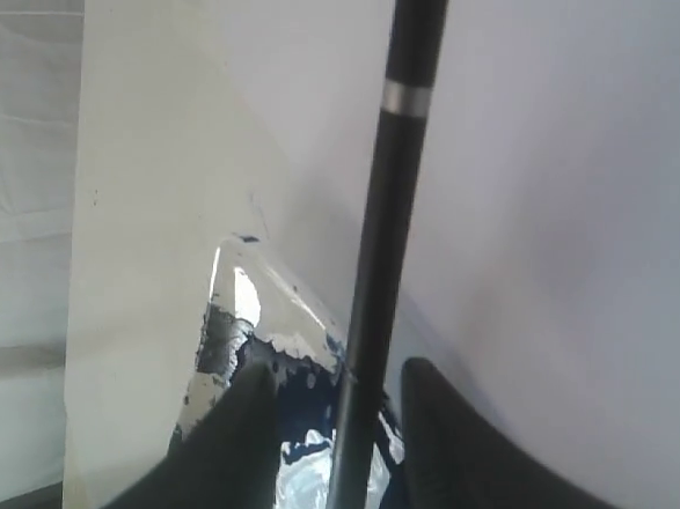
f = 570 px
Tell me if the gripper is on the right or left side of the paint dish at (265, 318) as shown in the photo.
Right
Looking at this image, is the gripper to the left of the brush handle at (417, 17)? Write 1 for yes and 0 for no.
1
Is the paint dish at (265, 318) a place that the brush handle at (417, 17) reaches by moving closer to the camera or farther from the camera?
Farther
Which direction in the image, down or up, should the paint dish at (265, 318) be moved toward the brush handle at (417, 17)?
Up
